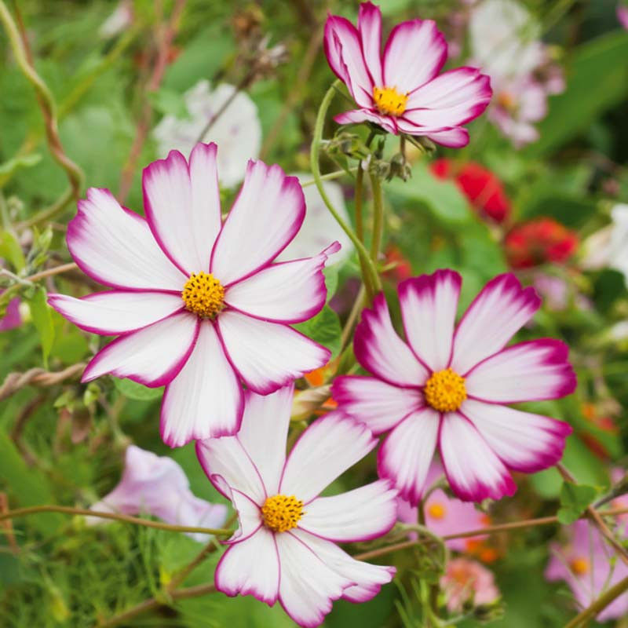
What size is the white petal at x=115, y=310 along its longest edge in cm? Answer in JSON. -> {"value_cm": 3.2}
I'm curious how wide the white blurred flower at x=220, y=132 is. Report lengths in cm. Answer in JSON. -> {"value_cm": 4.0}
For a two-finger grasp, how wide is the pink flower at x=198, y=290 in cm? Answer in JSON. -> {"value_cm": 6.9}
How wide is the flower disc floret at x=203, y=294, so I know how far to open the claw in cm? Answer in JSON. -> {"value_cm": 1.0}
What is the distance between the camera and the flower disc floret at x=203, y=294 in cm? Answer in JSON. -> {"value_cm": 31.1}
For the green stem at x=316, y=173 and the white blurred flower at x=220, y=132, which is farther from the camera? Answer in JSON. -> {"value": "white blurred flower"}
